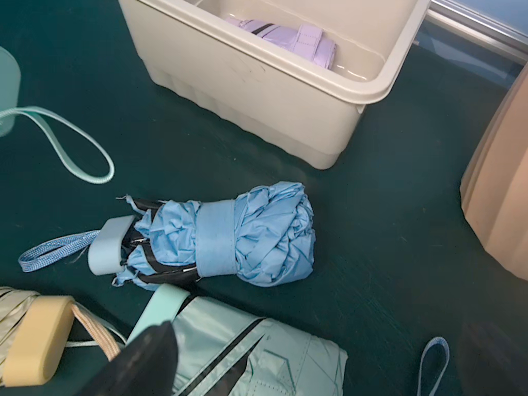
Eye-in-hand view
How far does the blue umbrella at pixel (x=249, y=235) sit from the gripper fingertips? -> 0.193 meters.
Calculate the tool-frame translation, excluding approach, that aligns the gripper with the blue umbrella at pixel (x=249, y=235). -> Left: 0.053 meters, down: 0.093 meters.
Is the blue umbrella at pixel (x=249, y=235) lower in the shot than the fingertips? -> No.
